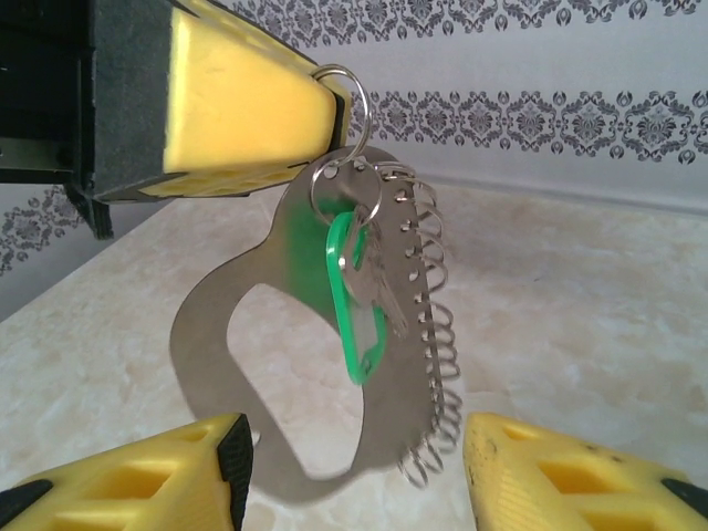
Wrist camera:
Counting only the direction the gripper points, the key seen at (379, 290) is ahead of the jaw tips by 0.031 m.
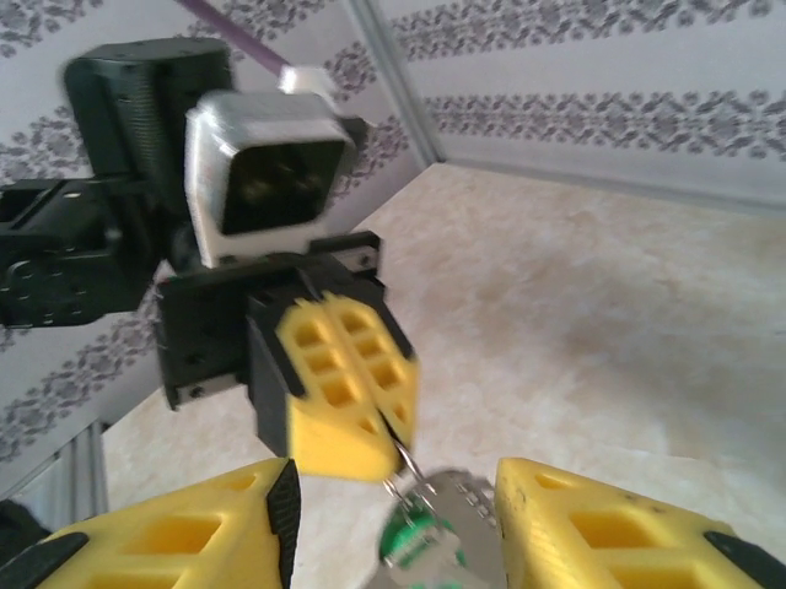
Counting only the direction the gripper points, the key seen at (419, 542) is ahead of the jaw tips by 0.035 m.
